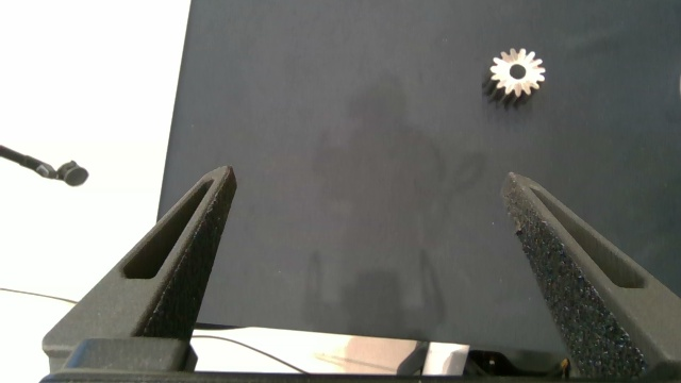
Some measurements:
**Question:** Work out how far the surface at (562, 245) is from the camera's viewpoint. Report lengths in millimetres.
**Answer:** 90 mm

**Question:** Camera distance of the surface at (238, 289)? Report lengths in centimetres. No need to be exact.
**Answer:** 36 cm

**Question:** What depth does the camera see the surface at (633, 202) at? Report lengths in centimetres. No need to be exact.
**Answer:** 33 cm

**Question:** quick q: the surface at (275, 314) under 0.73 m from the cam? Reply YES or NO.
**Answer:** YES

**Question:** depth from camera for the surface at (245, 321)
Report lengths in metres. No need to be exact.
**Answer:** 0.35 m

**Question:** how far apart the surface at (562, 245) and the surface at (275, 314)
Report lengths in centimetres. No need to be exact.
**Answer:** 30 cm

